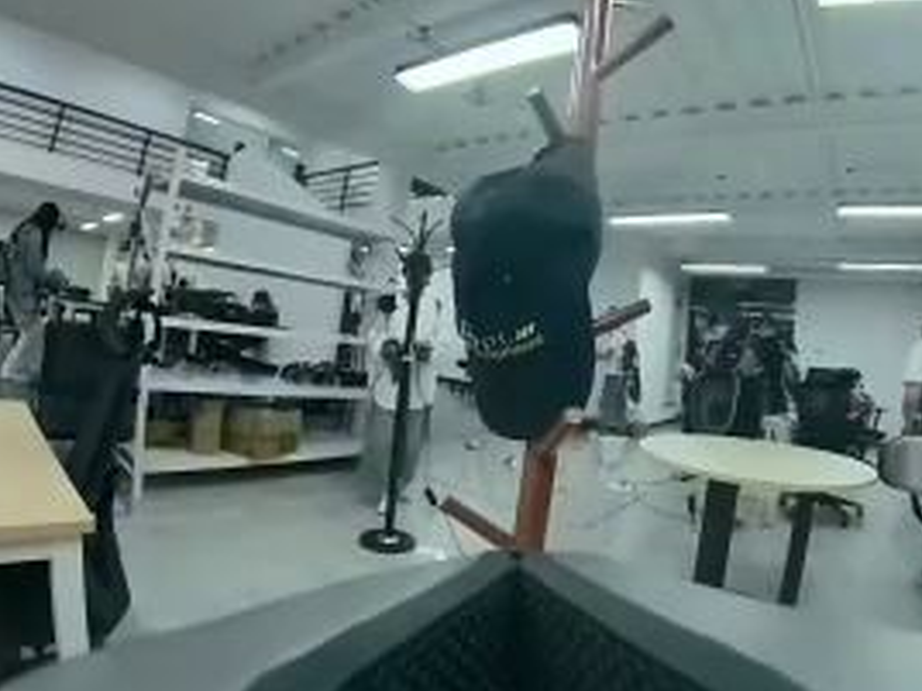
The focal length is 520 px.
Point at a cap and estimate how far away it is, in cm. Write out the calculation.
Location: (528, 232)
Edges: (455, 292), (586, 292)
Size in pixels = 586 - 455 = 131 px
True size ≈ 10.8 cm
Distance = focal length × true size / size in pixels = 520 × 10.8 / 131 = 42.9 cm
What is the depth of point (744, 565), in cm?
251.8
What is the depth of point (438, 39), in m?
2.885
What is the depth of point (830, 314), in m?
5.558
